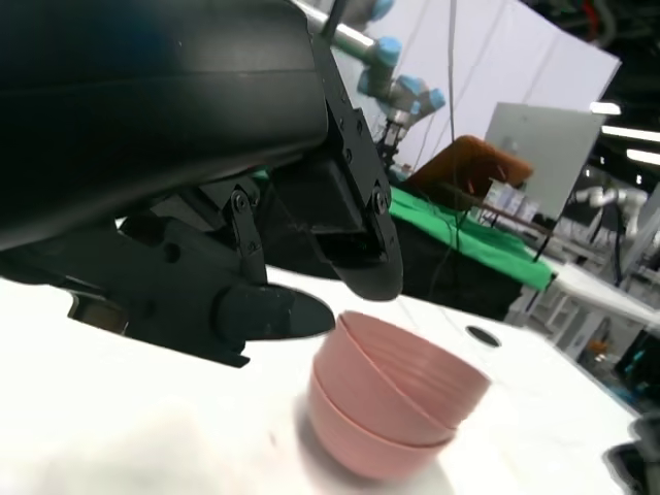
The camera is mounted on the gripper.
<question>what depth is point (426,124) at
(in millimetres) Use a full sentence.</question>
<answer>Point (426,124) appears at a camera distance of 1619 millimetres.</answer>
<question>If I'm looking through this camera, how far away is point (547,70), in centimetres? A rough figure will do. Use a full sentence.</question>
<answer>Along the camera's viewing axis, point (547,70) is 208 centimetres out.</answer>
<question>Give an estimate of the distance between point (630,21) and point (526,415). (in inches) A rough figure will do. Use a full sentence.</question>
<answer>The real-world distance between point (630,21) and point (526,415) is approximately 125 inches.</answer>
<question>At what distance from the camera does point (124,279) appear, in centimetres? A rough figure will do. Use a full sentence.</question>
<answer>Point (124,279) has a depth from the camera of 9 centimetres.</answer>
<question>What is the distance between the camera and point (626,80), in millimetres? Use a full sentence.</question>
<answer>Point (626,80) sits 2978 millimetres from the camera.</answer>
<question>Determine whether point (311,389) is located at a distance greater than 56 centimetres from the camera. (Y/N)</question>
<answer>N.</answer>
